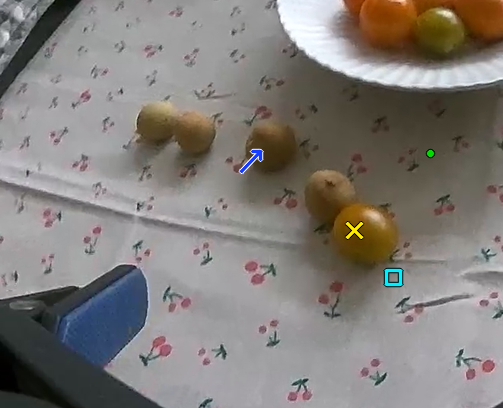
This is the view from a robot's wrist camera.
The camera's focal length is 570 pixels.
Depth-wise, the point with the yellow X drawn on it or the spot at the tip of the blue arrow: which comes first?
the point with the yellow X drawn on it
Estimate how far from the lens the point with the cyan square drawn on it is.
around 26.6 centimetres
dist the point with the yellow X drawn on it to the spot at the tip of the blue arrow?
around 8.2 centimetres
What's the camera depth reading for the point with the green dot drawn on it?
around 29.8 centimetres
